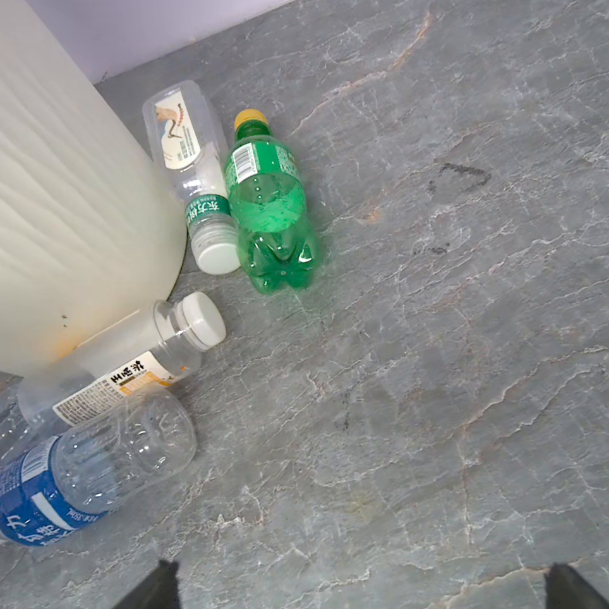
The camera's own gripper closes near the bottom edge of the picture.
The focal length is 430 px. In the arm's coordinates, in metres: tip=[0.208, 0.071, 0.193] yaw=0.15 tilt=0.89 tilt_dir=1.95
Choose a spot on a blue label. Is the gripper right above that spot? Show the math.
Blue label: at (36, 517)
Going straight down, the gripper lands at: (439, 555)
Offset right in the picture ~ -0.251 m
Offset up in the picture ~ 0.023 m
Picture right, in the arm's axes = (cos(yaw), sin(yaw)) = (cos(0.15), sin(0.15)) = (0.989, 0.149)
Picture up, in the arm's axes = (-sin(yaw), cos(yaw)) = (-0.149, 0.989)
Move = offset right * picture right + offset up * picture up = -0.251 * (0.989, 0.149) + 0.023 * (-0.149, 0.989) = (-0.252, -0.015) m
New position = tip + move = (0.208, 0.071) + (-0.252, -0.015) = (-0.044, 0.056) m
Distance to move = sqrt((-0.252)**2 + (-0.015)**2) = 0.252 m
Lined up (within 0.02 m)? 0.252 >= 0.02, so no
